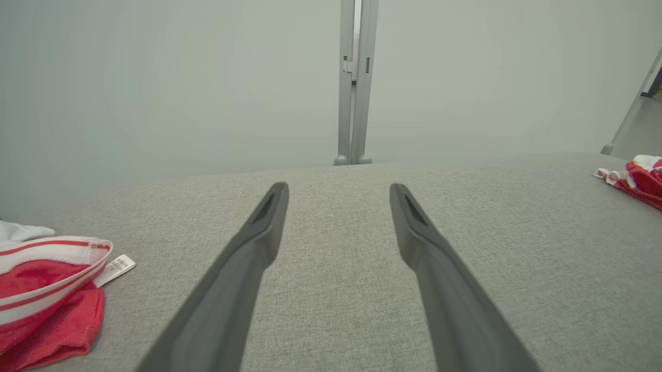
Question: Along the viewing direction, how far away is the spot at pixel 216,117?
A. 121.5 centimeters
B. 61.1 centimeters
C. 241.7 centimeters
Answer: B

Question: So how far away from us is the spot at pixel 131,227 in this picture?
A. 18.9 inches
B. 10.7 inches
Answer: B

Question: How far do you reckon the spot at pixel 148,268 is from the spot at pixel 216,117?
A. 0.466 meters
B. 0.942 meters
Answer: A

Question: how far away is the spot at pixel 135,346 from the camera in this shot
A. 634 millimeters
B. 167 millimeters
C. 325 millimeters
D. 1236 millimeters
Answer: B

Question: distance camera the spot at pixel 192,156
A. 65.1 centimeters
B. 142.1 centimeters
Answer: A

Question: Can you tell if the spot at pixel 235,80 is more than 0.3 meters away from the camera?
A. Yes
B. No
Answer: A

